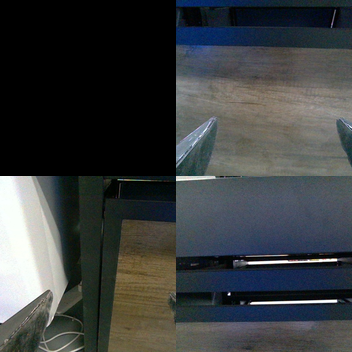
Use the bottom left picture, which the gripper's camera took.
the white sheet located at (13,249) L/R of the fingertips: left
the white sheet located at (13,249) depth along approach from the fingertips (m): 0.090
